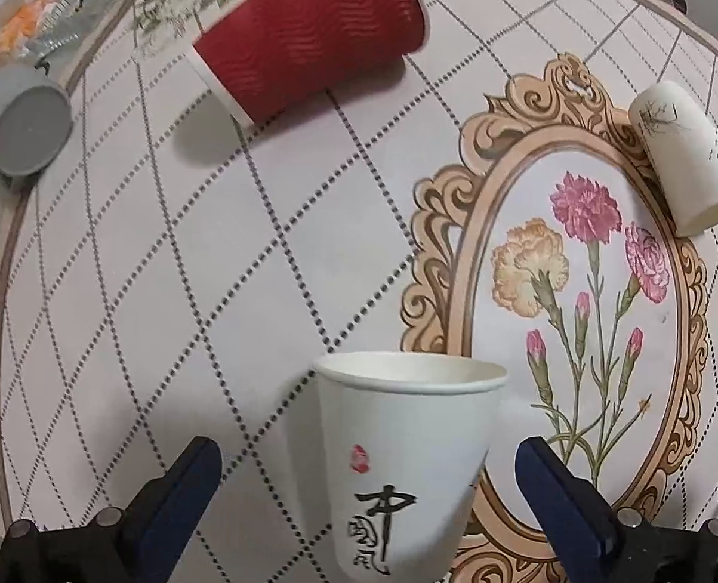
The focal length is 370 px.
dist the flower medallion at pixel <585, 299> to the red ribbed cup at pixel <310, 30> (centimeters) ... 19.5
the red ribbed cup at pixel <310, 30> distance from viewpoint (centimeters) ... 14.0
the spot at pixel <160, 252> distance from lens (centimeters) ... 18.8
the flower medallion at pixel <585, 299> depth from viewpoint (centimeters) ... 17.3
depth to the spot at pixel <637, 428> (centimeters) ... 15.9
